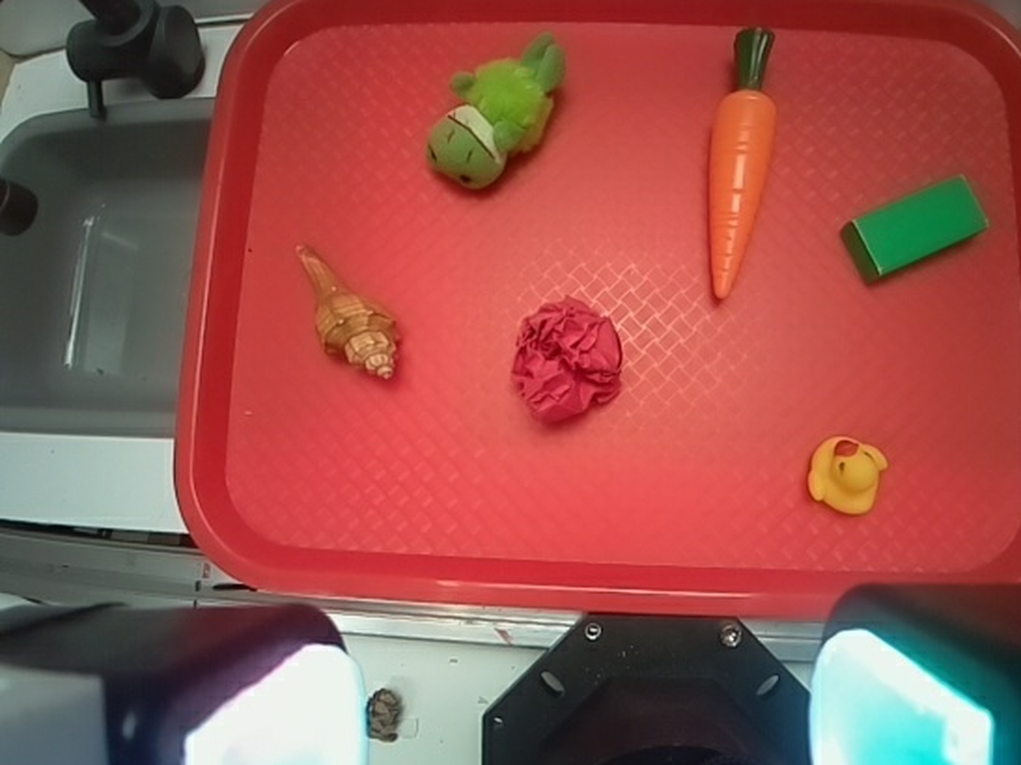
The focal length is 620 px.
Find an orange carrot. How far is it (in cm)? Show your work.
Position in the image: (740, 161)
Endpoints: (731, 291), (751, 28)
Span in the image = √((751 - 731)² + (291 - 28)²) = 264 px
True span ≈ 12.0 cm
Depth = focal length · true span / span in the image = 620 · 12.0 / 264 = 28.2 cm
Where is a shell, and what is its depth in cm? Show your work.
Position in the image: (349, 316)
Endpoints: (321, 341), (359, 295)
Span in the image = √((359 - 321)² + (341 - 295)²) = 60 px
True span ≈ 2.6 cm
Depth = focal length · true span / span in the image = 620 · 2.6 / 60 = 26.9 cm
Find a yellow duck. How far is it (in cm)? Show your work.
Position in the image: (848, 476)
Endpoints: (811, 463), (877, 487)
Span in the image = √((877 - 811)² + (487 - 463)²) = 70 px
True span ≈ 2.9 cm
Depth = focal length · true span / span in the image = 620 · 2.9 / 70 = 25.7 cm
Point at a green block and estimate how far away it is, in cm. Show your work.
Position in the image: (911, 224)
Endpoints: (901, 198), (928, 258)
Span in the image = √((928 - 901)² + (258 - 198)²) = 66 px
True span ≈ 2.9 cm
Depth = focal length · true span / span in the image = 620 · 2.9 / 66 = 27.2 cm
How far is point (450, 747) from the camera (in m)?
0.267
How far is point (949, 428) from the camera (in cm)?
26.3
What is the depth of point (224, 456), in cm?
27.6
